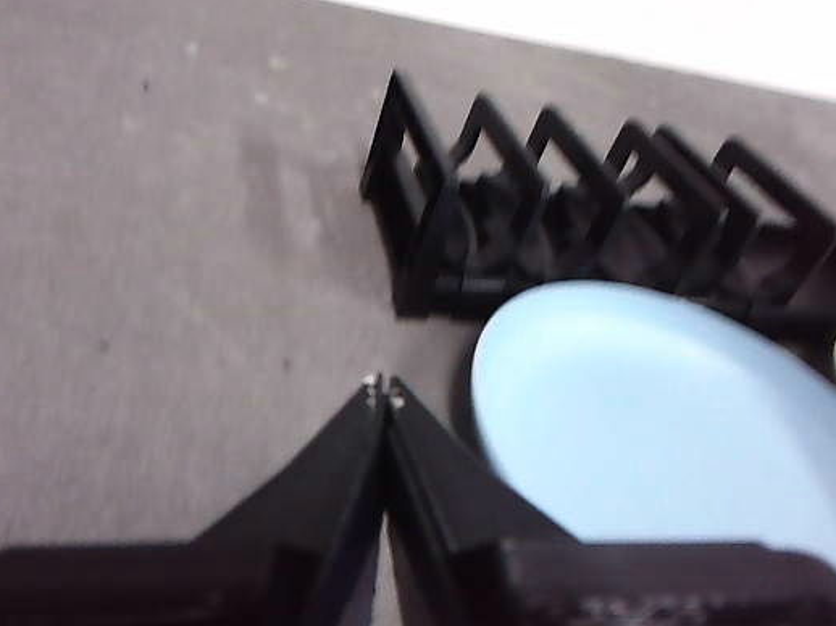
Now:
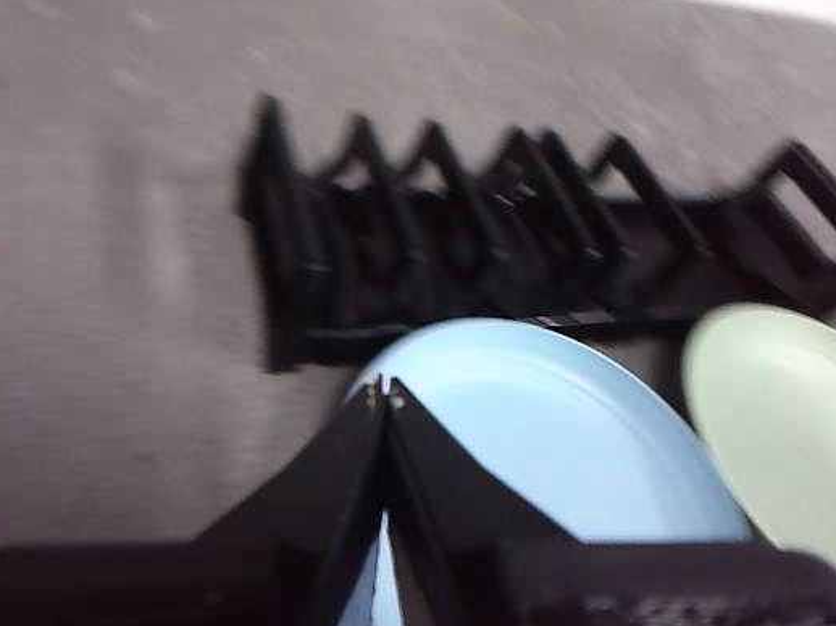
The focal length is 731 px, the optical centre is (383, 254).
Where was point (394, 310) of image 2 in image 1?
[515, 270]
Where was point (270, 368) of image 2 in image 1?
[397, 312]
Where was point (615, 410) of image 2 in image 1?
[756, 378]
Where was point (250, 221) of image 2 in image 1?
[375, 201]
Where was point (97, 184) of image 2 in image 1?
[239, 165]
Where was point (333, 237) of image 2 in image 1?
[456, 210]
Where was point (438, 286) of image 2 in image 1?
[560, 257]
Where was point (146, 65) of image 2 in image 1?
[280, 92]
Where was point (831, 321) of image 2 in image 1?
out of view
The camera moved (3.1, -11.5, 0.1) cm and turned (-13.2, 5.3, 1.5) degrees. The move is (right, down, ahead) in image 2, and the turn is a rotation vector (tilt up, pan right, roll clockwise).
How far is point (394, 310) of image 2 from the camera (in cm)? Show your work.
In image 1: (515, 270)
Lens distortion: small
With the camera's turn undone = (515, 270) rotated by (13.2, -5.3, -1.5) degrees = (446, 97)
Disparity in y = 97 - 310 = -213 px
Pixels from centre = 97 - 254 = -157 px
Depth = (focal length × move down - pixels from centre × move ahead) / disparity = (731 × (-11.5) - (-157) × 0.1) / (-213) = (-8406.5 - (-15.7)) / (-213) = -8390.8 / (-213) = 39.4 cm
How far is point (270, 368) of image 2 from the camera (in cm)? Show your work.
In image 1: (397, 312)
Lens distortion: small
With the camera's turn undone = (397, 312) rotated by (13.2, -5.3, -1.5) degrees = (328, 143)
Disparity in y = 143 - 368 = -225 px
Pixels from centre = 143 - 254 = -111 px
Depth = (focal length × move down - pixels from centre × move ahead) / disparity = (731 × (-11.5) - (-111) × 0.1) / (-225) = (-8406.5 - (-11.1)) / (-225) = -8395.4 / (-225) = 37.3 cm
